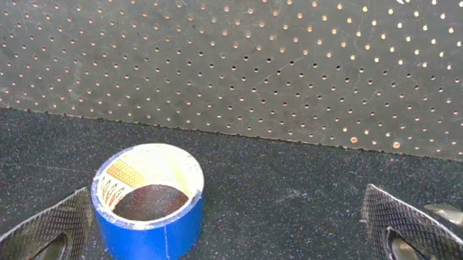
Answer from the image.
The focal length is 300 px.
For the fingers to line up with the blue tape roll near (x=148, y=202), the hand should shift 78 millimeters left.
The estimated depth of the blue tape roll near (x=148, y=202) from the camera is 281 millimeters.
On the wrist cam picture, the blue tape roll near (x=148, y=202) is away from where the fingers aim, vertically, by 145 millimeters down.
